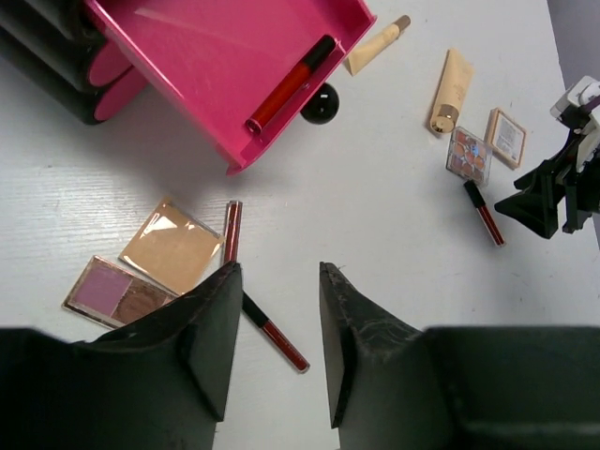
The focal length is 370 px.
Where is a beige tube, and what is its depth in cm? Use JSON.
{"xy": [457, 75], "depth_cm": 50.8}
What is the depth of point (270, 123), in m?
0.261
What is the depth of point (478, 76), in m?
0.555
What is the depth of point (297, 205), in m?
0.392
